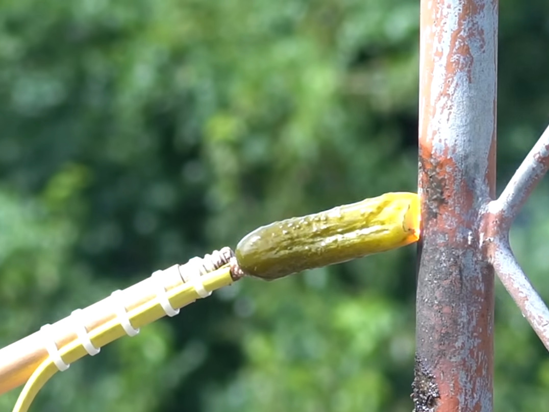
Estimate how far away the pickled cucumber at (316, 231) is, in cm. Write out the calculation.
Opposite edges: (236, 260), (420, 213)
Physical size ~ 10.3 cm
Apparent size = sqrt((420 - 236)**2 + (260 - 213)**2) = 190 px
Focal length ~ 4390 px
Depth = focal length * physical size / apparent size = 4390 * 10.3 / 190 = 238.0 cm
